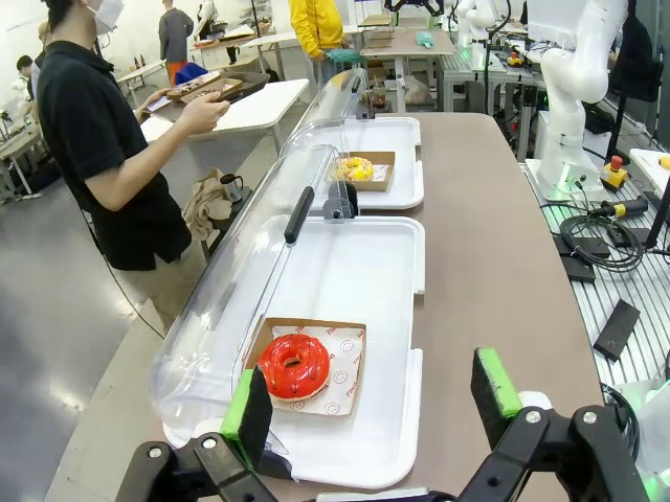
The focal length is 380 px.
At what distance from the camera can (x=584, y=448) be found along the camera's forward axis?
2.84 inches

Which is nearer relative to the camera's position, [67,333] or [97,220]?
[97,220]

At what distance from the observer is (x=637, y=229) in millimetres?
774

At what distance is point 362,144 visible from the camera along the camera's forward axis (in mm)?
934

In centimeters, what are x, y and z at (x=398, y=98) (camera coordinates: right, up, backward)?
(43.9, 108.2, -243.2)

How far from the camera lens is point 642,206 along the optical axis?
814 millimetres

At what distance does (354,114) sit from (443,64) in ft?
6.039

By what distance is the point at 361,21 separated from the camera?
272.4 centimetres

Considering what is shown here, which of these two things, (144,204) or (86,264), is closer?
(144,204)

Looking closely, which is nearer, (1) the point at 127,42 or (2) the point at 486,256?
(2) the point at 486,256

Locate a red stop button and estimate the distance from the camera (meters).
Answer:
(615, 166), 0.912 meters

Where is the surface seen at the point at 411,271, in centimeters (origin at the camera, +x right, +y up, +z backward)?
(12.1, -2.3, -58.4)

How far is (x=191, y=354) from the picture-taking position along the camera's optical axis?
0.324 metres

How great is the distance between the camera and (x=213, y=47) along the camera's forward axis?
3.366m

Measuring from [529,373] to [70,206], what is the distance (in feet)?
12.189

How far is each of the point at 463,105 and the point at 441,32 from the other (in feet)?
2.940

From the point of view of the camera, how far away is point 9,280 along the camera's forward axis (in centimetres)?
219.6

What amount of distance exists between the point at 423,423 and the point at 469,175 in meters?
0.575
